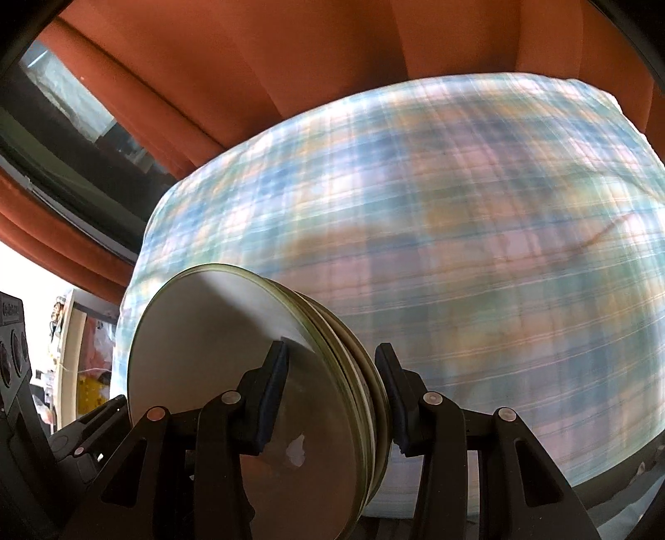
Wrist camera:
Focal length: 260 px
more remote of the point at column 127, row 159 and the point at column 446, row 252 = The point at column 127, row 159
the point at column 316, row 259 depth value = 272 millimeters
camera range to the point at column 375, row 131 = 325 millimeters
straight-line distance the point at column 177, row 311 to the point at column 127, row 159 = 1301 millimeters
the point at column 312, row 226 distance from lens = 293 millimeters
